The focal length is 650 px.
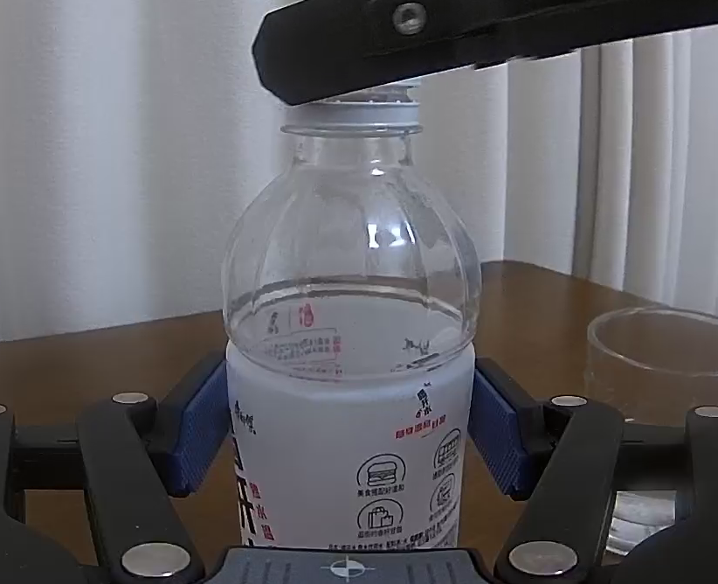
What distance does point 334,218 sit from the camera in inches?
4.41

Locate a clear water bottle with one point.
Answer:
(349,307)

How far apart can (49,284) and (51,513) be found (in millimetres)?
288

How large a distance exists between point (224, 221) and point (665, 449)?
504mm

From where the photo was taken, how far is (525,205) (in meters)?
0.705

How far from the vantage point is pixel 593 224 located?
749mm

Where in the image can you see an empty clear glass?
[677,355]

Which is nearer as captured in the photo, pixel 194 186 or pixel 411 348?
pixel 411 348

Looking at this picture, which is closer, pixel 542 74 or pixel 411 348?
pixel 411 348

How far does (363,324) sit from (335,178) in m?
0.027

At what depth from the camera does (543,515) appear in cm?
7.4

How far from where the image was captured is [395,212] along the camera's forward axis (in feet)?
0.373

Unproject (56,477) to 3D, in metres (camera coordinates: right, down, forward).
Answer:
(-0.046, 0.029, 0.090)

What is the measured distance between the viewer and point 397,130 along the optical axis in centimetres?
11.5

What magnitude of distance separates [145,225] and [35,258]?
97 millimetres

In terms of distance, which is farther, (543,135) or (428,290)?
(543,135)

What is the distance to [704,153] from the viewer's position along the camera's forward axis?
79.7 cm

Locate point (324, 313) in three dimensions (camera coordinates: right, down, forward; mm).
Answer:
(-6, 4, 110)

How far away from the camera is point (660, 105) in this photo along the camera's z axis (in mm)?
704
